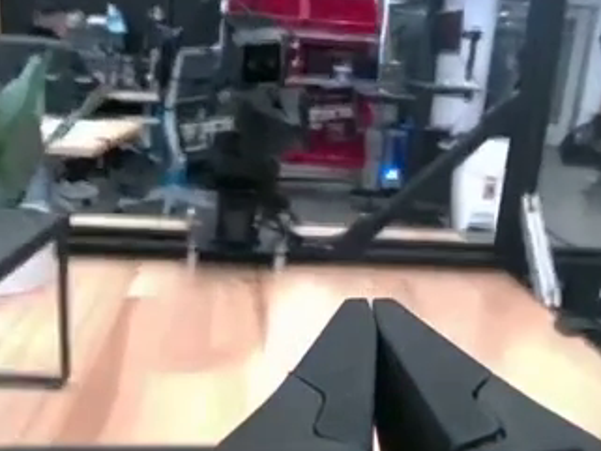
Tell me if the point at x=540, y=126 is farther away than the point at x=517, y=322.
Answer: Yes
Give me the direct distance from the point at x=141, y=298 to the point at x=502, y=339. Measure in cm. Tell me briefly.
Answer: Approximately 37.8 centimeters.
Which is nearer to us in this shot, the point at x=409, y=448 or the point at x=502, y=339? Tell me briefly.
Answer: The nearer one is the point at x=409, y=448.
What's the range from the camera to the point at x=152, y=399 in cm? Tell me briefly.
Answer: Around 46.4 centimeters.
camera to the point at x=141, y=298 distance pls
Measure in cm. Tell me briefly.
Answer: Somewhere near 64.7 centimeters.
